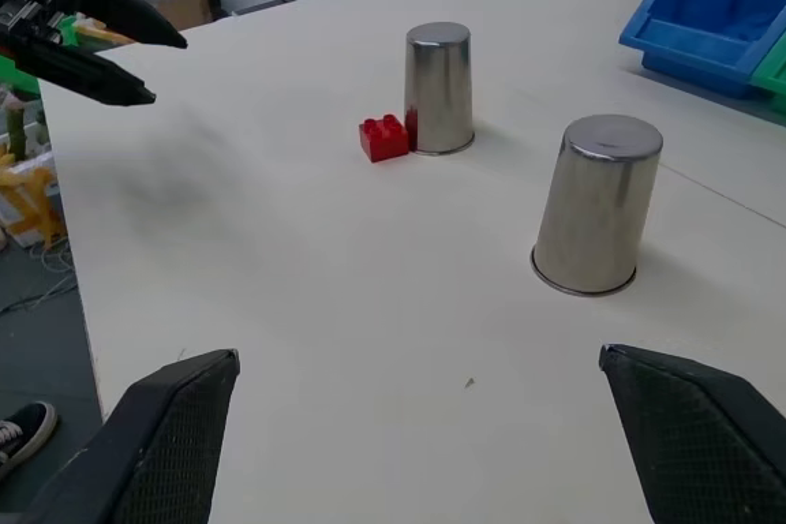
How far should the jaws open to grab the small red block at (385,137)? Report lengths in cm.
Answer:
3.5 centimetres
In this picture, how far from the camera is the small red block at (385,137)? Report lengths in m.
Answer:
0.419 metres
